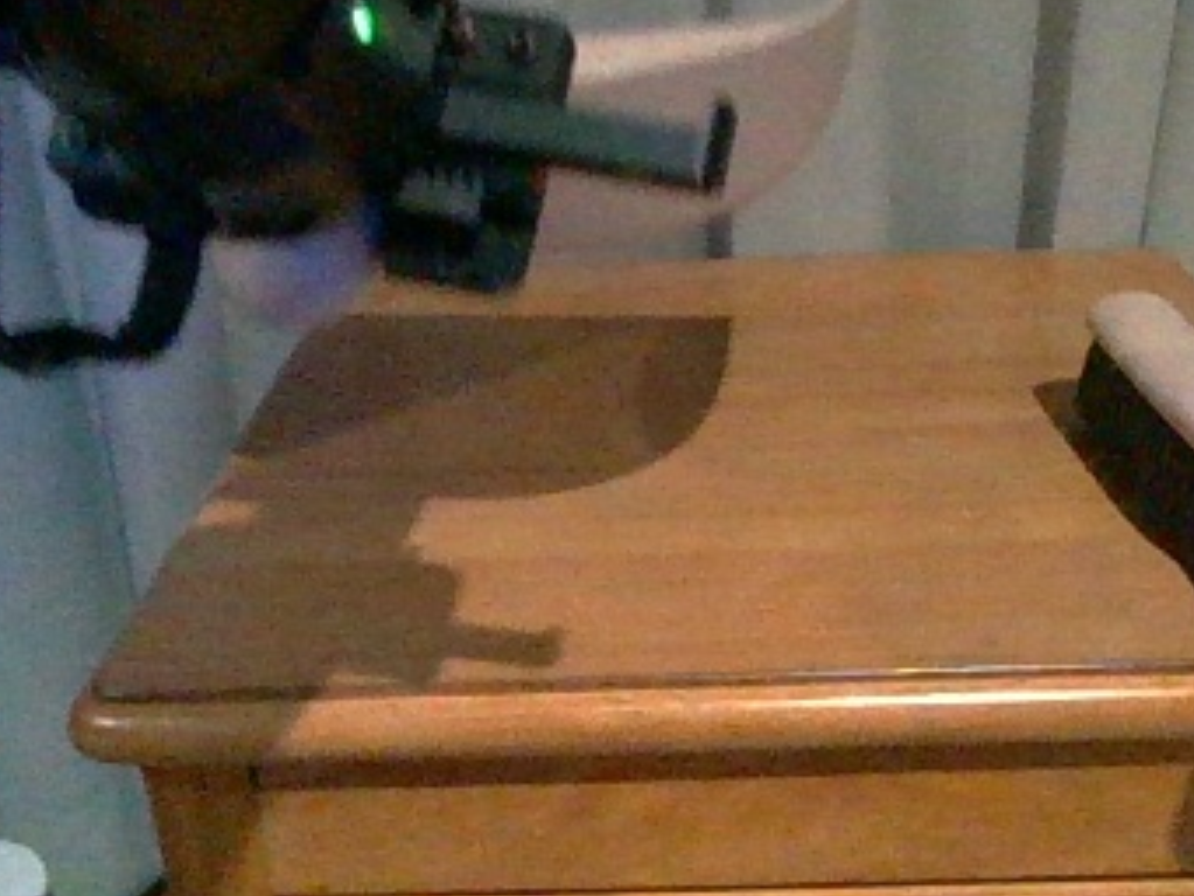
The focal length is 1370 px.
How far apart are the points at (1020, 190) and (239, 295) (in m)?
0.630
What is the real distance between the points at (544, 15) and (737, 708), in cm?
25.2
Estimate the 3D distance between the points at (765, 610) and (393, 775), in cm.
14.3
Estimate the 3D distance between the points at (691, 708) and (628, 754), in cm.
2.5
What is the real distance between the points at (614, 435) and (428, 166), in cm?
42.3
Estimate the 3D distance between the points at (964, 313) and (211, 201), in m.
0.524
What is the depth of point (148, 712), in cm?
47.1
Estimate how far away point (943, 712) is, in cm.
45.8
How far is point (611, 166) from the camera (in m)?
0.282
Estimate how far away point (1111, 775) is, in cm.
49.2
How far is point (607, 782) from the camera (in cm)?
45.7
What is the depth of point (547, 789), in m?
0.455
